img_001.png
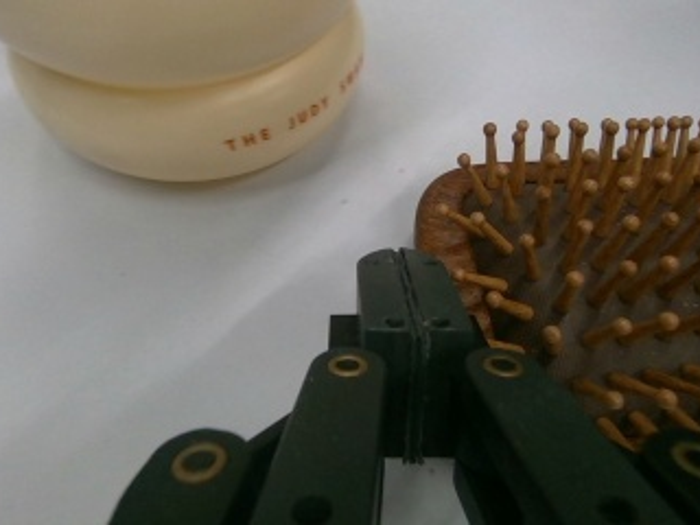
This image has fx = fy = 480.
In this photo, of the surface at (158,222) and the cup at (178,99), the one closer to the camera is the cup at (178,99).
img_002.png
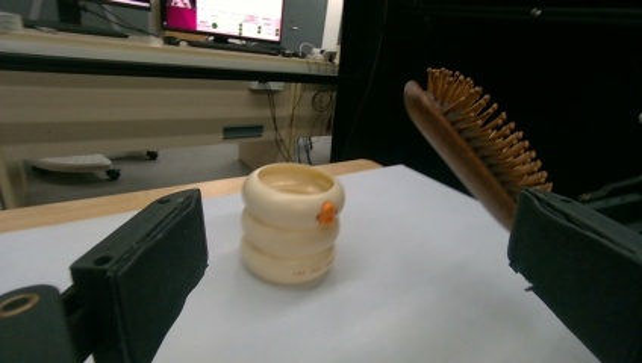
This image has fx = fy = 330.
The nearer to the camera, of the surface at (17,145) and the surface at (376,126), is the surface at (17,145).
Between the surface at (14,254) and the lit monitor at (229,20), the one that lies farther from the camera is the lit monitor at (229,20).
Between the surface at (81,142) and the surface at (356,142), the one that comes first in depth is the surface at (81,142).
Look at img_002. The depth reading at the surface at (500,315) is 33.1 centimeters.
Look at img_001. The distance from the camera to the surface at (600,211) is 10.6 centimeters.
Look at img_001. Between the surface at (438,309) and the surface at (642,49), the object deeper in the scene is the surface at (642,49).
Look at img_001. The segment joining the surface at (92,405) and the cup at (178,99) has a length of 7.4 centimeters.
